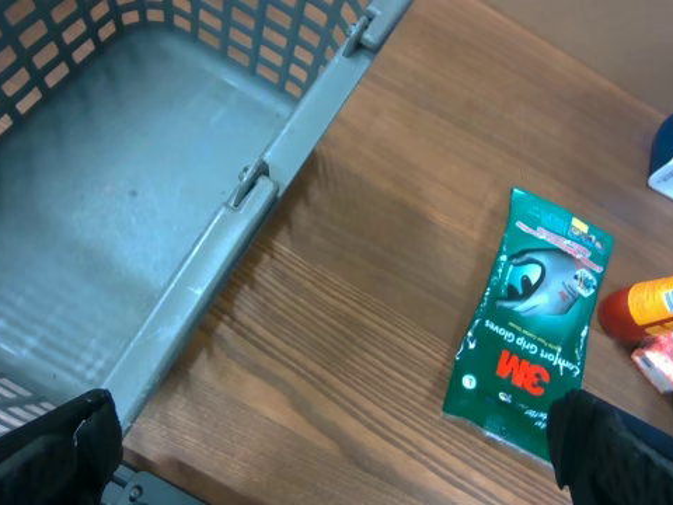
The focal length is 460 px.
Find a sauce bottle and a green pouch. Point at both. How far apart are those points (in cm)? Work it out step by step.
Sauce bottle: pixel (668, 303), depth: about 45.1 cm
Green pouch: pixel (522, 352), depth: about 47.2 cm
Difference across the image: about 14.8 cm
Depth difference = 47.2 - 45.1 = 2.1 cm
Distance = sqrt(difference across the image^2 + depth difference^2) = sqrt(14.8^2 + 2.1^2) = 14.9 cm
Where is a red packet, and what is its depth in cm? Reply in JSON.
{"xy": [668, 357], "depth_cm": 50.3}
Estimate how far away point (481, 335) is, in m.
0.47
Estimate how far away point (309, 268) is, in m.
0.47
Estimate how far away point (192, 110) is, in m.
0.46
